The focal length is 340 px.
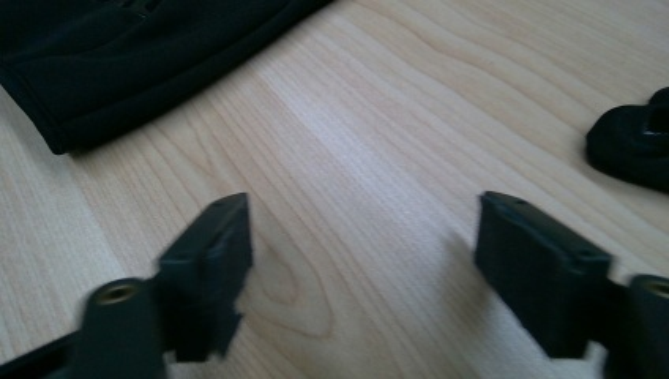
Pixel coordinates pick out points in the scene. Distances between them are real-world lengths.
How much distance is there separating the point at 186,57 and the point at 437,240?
114 millimetres

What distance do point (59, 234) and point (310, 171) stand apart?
82 mm

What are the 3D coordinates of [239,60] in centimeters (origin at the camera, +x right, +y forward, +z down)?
(-4.0, 14.3, -5.4)

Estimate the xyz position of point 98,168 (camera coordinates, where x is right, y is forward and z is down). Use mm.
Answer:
(-83, 120, -7)

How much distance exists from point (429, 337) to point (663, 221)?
0.287 ft

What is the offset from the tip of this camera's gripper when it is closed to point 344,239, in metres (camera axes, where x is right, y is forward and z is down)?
(-0.005, -0.005, 0.009)

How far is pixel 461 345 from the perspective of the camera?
0.093 metres

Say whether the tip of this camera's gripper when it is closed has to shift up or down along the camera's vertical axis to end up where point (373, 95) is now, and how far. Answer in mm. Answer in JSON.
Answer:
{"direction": "up", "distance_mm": 44}

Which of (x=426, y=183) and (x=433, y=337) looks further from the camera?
(x=426, y=183)

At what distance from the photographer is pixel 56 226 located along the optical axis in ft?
0.358

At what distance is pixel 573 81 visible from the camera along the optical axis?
5.52 inches

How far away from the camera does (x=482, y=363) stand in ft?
0.298

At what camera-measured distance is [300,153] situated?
0.123 metres

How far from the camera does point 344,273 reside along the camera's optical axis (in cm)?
10.2

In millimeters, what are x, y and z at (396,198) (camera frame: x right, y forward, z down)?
(21, 114, 3)

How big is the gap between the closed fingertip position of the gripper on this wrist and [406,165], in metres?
0.024

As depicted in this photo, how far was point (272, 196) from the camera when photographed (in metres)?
0.115

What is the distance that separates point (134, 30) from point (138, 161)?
53 millimetres

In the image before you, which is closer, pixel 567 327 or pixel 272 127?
pixel 567 327

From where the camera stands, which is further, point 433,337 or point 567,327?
point 433,337

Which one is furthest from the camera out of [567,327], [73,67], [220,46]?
[220,46]

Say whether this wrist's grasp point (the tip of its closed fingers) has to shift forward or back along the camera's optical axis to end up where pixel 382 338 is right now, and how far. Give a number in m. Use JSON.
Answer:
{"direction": "back", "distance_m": 0.018}

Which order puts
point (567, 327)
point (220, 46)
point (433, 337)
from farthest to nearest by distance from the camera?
point (220, 46), point (433, 337), point (567, 327)

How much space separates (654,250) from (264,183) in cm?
12.5

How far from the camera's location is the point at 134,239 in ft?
0.352

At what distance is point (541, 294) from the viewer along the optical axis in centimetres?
6.5

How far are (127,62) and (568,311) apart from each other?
0.148 m
